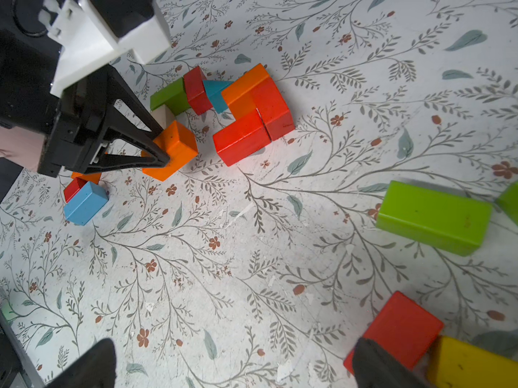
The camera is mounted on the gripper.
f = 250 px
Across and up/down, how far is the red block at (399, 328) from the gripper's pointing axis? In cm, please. 10.2 centimeters to the right / 4.3 centimeters down
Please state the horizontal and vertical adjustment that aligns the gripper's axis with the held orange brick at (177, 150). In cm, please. 6.7 centimeters to the left / 2.8 centimeters up
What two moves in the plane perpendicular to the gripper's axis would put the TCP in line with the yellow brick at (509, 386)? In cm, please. 14.3 centimeters to the right / 4.6 centimeters down
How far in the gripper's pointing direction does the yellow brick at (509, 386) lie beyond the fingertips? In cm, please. 1.7 centimeters
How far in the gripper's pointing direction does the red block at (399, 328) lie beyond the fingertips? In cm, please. 4.8 centimeters
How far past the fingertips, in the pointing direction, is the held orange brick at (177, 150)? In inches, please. 7.8 inches
